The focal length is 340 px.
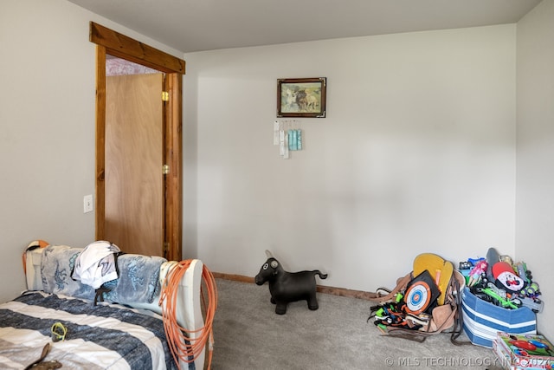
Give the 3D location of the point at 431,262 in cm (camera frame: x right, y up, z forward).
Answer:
(125, -62, 274)

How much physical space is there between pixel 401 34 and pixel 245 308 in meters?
2.65

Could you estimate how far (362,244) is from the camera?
306 cm

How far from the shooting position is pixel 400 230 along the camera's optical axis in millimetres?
2953

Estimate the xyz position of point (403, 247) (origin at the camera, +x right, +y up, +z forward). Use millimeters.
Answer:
(1102, -542, 2953)

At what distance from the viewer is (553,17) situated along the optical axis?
6.88ft

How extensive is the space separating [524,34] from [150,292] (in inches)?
119

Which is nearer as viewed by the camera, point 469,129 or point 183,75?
point 469,129

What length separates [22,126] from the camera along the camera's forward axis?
6.57 feet

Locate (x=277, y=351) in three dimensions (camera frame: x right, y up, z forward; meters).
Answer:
(0.00, -1.09, 2.23)

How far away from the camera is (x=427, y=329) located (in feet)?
8.01

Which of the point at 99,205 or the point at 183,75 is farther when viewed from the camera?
the point at 183,75

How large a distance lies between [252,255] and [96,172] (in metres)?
1.64

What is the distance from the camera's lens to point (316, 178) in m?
3.18

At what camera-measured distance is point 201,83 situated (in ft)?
11.5

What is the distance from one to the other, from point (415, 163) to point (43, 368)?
9.03ft

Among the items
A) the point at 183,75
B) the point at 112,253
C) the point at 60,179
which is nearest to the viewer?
the point at 112,253

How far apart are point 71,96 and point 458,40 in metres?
2.94

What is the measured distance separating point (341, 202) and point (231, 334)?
4.80 ft

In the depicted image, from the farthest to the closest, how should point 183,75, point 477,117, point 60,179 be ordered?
point 183,75, point 477,117, point 60,179

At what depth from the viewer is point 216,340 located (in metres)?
2.34

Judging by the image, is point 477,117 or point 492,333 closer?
point 492,333

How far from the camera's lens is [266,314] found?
2.73 meters
